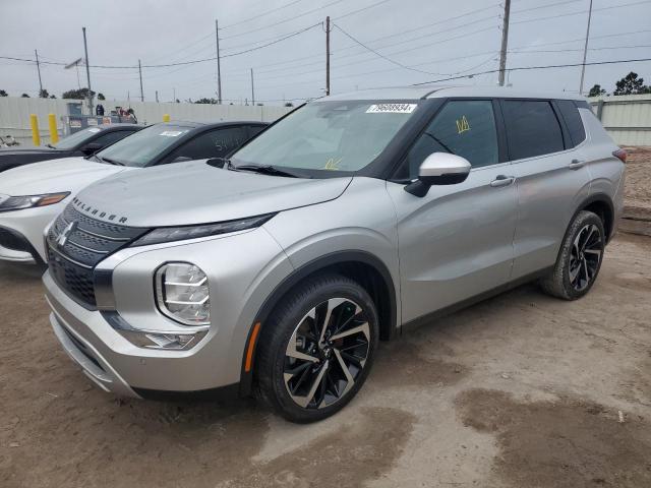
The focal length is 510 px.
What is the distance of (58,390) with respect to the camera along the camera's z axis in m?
3.07

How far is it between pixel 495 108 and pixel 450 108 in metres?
0.56

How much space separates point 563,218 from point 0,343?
14.3ft

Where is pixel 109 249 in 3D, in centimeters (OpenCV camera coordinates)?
(-98, 3, 232)

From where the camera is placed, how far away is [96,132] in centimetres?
723

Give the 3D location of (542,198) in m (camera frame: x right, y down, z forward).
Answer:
(1.62, -0.34, 3.82)

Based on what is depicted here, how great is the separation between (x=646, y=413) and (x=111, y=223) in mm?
3047

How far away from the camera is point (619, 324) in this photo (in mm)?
4117

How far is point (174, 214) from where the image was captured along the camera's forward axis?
7.76 feet

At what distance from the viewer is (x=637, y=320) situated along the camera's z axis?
420 centimetres

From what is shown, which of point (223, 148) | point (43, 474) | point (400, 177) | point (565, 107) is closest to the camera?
point (43, 474)

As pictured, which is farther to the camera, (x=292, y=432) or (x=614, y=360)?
(x=614, y=360)

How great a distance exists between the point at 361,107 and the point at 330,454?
222 centimetres

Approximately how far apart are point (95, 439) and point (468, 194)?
100 inches

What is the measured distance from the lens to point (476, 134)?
11.5ft

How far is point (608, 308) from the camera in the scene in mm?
4441

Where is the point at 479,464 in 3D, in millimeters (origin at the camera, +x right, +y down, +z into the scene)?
(738, 1055, 2459)

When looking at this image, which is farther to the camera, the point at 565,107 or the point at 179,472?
the point at 565,107

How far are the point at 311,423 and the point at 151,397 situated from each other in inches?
34.3

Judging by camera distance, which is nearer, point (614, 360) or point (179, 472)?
point (179, 472)

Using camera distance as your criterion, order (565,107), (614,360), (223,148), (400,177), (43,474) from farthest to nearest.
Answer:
(223,148) → (565,107) → (614,360) → (400,177) → (43,474)

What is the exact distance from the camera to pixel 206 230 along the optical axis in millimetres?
2295

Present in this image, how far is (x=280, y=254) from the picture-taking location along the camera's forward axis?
2.35 m
